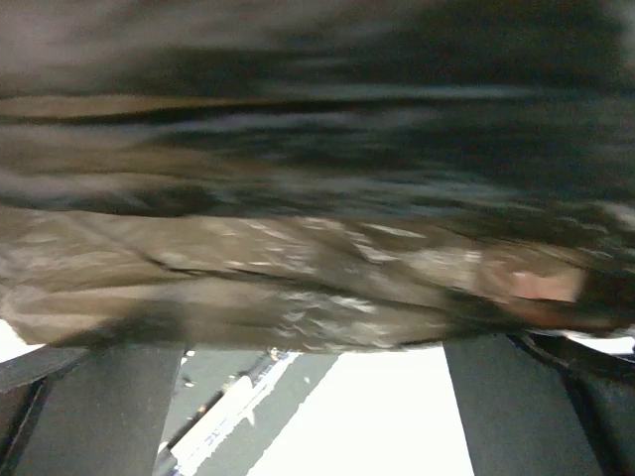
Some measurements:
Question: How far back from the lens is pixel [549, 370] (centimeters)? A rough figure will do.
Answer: 8 centimeters

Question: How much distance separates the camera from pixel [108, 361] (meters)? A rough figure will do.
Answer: 0.09 meters

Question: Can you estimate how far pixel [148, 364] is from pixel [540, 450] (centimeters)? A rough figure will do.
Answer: 9 centimeters

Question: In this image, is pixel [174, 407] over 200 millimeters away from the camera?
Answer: yes

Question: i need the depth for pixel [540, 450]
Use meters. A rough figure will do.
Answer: 0.08 meters

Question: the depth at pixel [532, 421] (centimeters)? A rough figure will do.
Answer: 8 centimeters

